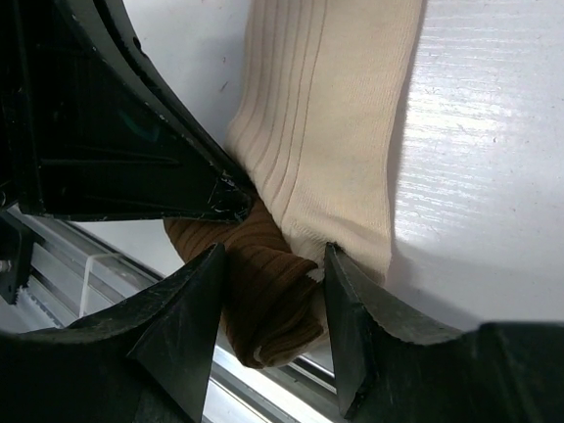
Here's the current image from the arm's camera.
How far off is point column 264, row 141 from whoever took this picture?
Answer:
approx. 170 millimeters
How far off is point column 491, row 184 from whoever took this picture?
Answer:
approx. 120 millimeters
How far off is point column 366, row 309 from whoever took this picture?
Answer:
approx. 86 millimeters
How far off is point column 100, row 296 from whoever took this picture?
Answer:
approx. 265 millimeters
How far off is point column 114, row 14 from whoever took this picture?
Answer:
approx. 145 millimeters
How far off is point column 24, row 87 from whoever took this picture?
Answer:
approx. 126 millimeters
